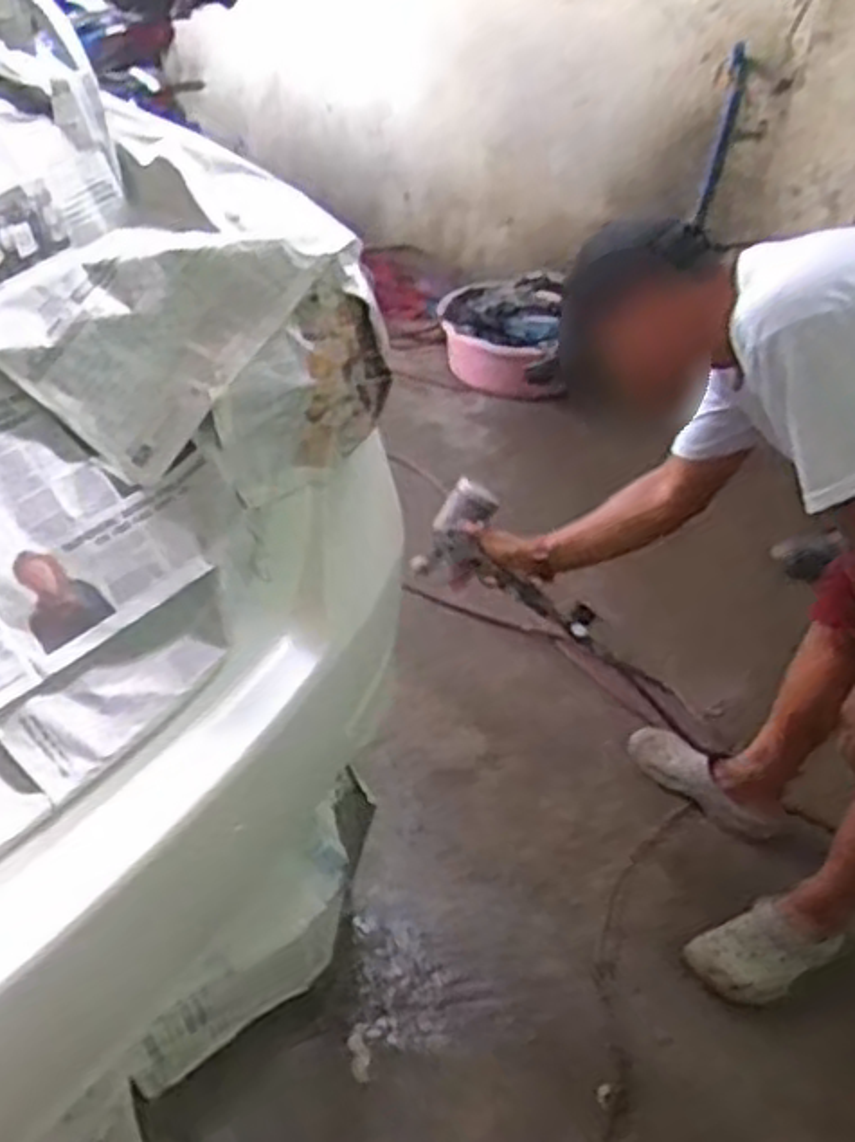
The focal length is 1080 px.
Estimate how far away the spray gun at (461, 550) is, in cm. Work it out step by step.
Edges: (412, 562), (594, 640)
True size ~ 34.3 cm
Apparent size = sqrt((594 - 412)**2 + (640 - 562)**2) = 198 px
Distance from the camera = focal length * true size / apparent size = 1080 * 34.3 / 198 = 187.1 cm
